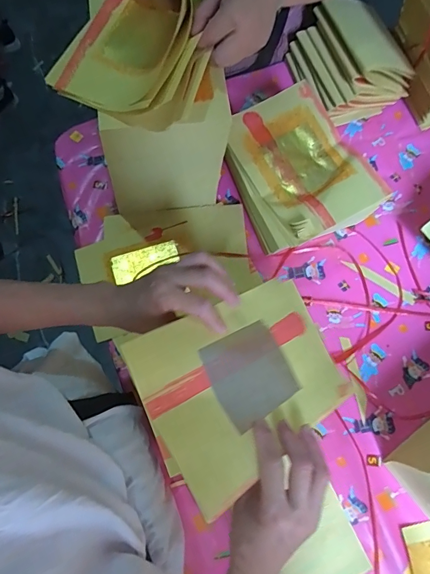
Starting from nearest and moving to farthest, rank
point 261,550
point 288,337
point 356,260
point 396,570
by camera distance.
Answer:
point 261,550, point 288,337, point 396,570, point 356,260

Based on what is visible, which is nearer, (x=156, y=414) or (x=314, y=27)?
(x=156, y=414)

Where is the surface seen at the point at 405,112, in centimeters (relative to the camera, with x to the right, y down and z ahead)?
(33.7, -30.8, 71.8)

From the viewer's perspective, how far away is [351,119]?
71.5 cm

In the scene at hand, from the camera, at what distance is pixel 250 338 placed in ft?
1.45

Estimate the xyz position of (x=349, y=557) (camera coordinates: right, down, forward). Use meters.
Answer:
(0.159, 0.319, 0.476)

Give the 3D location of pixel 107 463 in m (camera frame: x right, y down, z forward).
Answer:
(-0.100, 0.164, 0.376)

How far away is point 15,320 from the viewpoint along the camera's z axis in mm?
401

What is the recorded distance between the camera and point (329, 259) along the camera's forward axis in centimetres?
66.0

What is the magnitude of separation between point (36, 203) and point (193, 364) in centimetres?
140.6

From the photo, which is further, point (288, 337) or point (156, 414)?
point (288, 337)

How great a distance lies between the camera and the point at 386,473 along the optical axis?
0.57 meters

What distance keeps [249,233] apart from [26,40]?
1.51 m

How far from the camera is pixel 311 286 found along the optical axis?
2.126 feet

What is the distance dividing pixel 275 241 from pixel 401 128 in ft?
1.16

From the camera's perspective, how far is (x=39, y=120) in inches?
62.90

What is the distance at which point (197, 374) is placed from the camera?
38.3 centimetres

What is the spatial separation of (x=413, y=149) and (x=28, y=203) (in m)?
1.36

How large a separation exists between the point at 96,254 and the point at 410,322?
0.51 m

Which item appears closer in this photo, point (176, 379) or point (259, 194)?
point (176, 379)

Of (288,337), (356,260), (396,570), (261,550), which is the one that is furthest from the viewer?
(356,260)

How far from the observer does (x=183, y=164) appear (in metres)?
0.57

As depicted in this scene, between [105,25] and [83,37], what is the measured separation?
0.04 m
